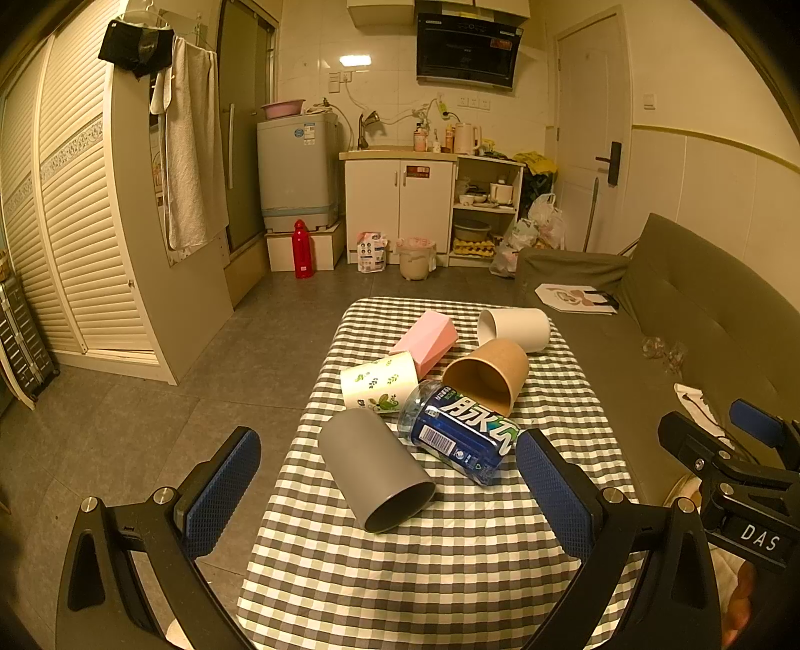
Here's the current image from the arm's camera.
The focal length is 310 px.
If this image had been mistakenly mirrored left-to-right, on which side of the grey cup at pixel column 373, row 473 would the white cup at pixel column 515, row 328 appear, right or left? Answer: Left
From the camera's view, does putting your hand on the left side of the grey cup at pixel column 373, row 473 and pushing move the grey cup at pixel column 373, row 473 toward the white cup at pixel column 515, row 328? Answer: Yes
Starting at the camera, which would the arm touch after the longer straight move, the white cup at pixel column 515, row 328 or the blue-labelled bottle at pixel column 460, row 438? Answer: The white cup
